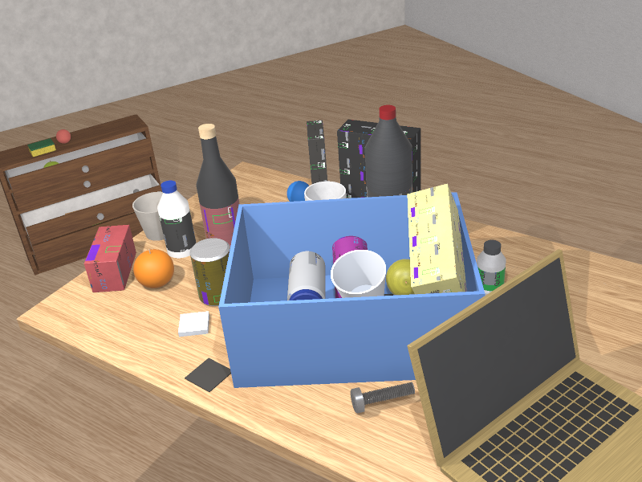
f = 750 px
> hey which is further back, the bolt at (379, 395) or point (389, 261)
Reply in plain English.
Looking at the bolt at (379, 395) and point (389, 261), the one further back is point (389, 261).
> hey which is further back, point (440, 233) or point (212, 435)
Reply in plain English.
Looking at point (440, 233) and point (212, 435), the one further back is point (212, 435).
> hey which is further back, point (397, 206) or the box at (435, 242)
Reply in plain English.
Looking at point (397, 206) and the box at (435, 242), the one further back is point (397, 206).
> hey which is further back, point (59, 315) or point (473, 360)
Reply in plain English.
Looking at point (59, 315) and point (473, 360), the one further back is point (59, 315).
